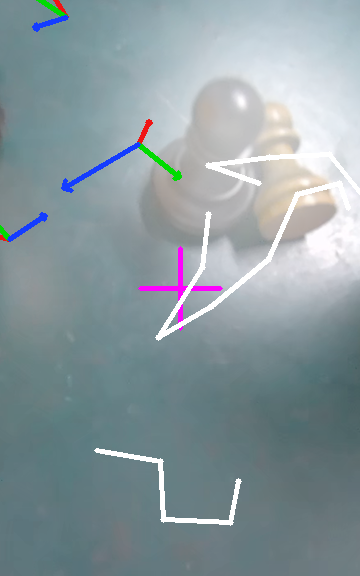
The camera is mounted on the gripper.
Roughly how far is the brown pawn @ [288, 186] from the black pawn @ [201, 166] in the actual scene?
17 mm.
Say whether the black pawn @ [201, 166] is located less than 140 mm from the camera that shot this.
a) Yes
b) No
a
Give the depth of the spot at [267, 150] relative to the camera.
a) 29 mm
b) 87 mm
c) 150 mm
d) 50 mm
b
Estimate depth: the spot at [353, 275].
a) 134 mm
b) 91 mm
b
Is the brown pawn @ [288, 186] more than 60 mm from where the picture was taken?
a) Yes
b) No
a
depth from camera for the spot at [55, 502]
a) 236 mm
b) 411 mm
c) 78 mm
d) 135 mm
c
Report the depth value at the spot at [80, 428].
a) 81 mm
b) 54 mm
a
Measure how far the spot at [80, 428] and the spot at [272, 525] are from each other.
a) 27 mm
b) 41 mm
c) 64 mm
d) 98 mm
b
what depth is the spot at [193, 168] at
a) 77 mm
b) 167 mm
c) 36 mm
a
